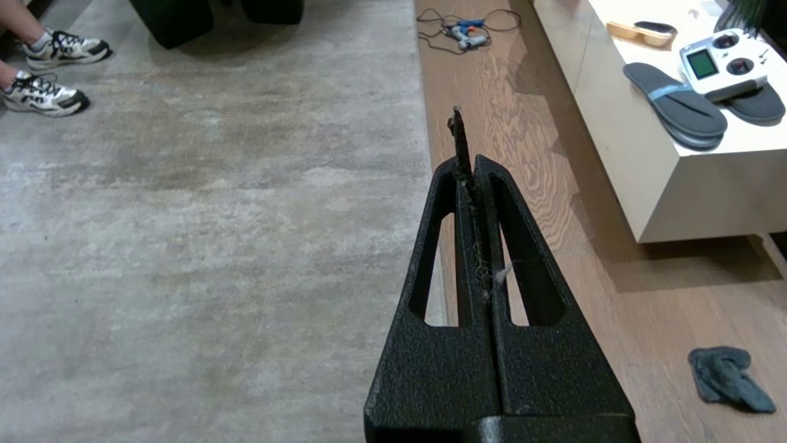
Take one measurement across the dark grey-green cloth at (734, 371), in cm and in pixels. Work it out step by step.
Physical span ≈ 12.1 cm
Edges: (727, 404), (739, 348)
Span in the image = sqrt((739 - 727)^2 + (404 - 348)^2) = 57 px
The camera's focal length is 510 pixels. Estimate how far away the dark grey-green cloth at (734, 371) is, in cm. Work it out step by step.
Depth = focal length * physical span / span in the image = 510 * 12.1 / 57 = 108.3 cm
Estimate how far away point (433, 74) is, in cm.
183.5
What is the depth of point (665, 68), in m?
1.157
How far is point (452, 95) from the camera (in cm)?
174.9
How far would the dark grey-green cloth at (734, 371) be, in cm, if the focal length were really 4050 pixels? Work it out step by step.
Depth = focal length * physical span / span in the image = 4050 * 12.1 / 57 = 859.7 cm
